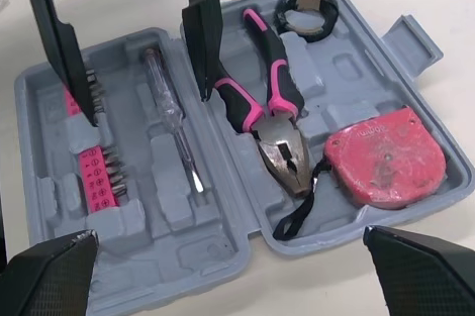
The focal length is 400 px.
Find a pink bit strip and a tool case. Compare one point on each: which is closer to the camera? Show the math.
Pink bit strip: at (95, 164), depth: about 25.0 cm
Tool case: at (170, 265), depth: about 22.5 cm
Comparison: 22.5 < 25.0
Closer: tool case
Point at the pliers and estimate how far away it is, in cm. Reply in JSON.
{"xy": [267, 112], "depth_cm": 25.6}
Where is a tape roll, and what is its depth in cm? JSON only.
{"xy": [304, 13], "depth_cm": 29.4}
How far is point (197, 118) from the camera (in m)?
0.253
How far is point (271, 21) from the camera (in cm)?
29.6
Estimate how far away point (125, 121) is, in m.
0.272
